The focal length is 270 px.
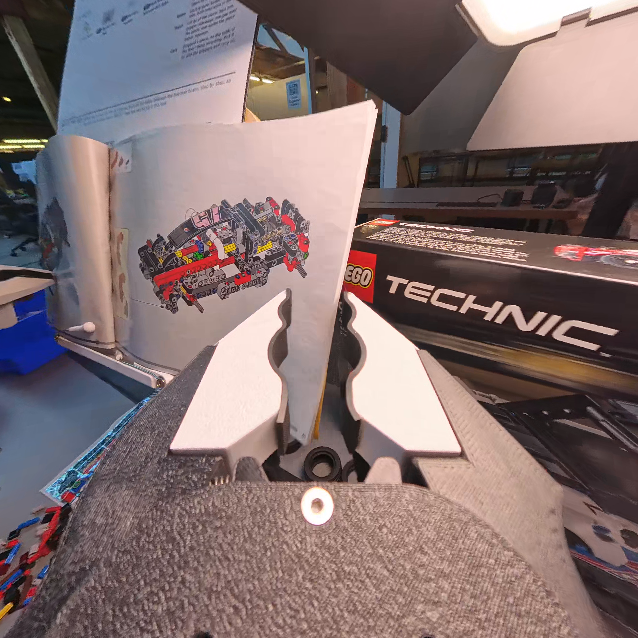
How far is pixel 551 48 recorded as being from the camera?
182 mm

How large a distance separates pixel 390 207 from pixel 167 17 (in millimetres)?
1274

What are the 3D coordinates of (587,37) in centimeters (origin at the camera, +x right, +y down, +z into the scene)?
(17.0, -17.8, 16.9)

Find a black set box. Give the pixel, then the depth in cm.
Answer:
[483, 286], 15.2 cm

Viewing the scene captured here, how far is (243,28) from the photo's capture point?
189 millimetres

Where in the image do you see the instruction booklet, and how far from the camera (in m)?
[241, 179], 0.185 m

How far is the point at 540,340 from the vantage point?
0.142 m

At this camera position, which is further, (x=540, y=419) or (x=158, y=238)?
(x=158, y=238)

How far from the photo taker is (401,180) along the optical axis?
10.734 feet

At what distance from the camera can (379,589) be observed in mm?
40

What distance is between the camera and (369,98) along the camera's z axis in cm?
259.6

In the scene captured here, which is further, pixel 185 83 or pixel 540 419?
pixel 185 83

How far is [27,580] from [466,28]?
59.1 centimetres

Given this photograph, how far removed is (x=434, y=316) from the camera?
0.179 m

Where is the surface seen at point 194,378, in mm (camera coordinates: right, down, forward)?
(-38, 18, 81)

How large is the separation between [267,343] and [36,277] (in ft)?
1.183

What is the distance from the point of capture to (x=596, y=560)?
172mm

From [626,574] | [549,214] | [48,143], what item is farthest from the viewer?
[549,214]

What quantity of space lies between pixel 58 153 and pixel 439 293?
0.343 metres
